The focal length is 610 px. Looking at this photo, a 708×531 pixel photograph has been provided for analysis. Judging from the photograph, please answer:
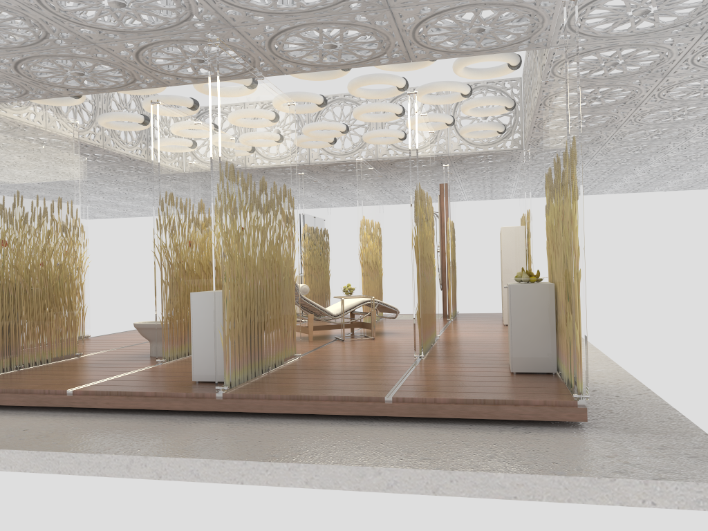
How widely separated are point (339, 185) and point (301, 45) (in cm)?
846

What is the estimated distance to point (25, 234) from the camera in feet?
19.6

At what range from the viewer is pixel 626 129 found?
876cm

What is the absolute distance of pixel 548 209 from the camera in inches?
211

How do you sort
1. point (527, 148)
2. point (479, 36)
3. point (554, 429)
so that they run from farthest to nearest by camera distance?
1. point (527, 148)
2. point (479, 36)
3. point (554, 429)

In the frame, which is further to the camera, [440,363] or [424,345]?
[424,345]

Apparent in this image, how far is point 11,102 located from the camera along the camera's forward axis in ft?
19.1

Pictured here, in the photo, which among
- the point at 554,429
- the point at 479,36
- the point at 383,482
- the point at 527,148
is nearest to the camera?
the point at 383,482

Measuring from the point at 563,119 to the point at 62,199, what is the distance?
16.7ft

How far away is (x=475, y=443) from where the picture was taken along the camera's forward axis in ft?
11.8

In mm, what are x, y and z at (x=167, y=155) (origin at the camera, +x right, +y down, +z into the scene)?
(-1883, -1114, 6195)

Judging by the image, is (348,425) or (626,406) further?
(626,406)

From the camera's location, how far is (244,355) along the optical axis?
15.8 feet

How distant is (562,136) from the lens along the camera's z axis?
4.19 metres

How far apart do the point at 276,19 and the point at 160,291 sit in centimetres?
292

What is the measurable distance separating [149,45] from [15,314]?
9.28ft

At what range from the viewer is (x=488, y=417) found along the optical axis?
3997 millimetres

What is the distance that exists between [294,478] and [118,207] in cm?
1529

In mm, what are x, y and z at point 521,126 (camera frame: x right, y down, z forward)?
(2780, -2299, 10168)

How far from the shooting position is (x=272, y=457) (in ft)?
11.3

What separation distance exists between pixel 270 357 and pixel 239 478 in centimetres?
203

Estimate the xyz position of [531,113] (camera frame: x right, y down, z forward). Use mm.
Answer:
(2381, -2047, 8233)

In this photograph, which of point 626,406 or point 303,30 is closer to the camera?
point 626,406
